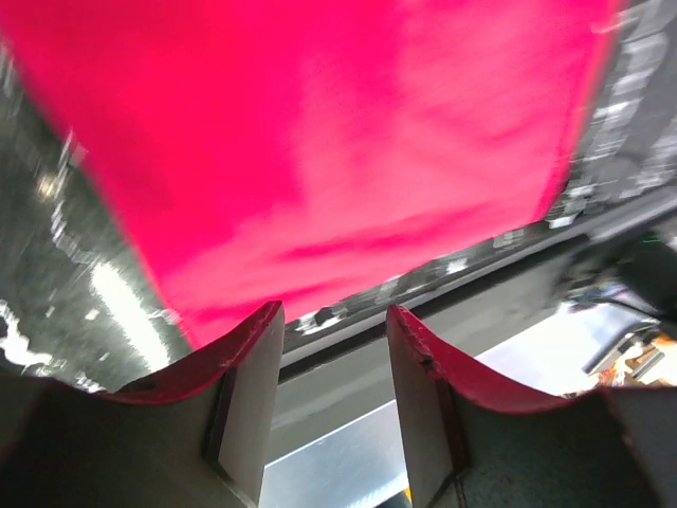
Camera distance of the spot at pixel (541, 327)?
Around 489 mm.
What's the range from the camera to the spot at pixel (602, 393)?
The spot at pixel (602, 393) sits about 35 mm away.
what depth is the spot at pixel (180, 448) at
Approximately 55 mm.
What is the distance between the camera and the spot at pixel (390, 269)?
260 mm or so.
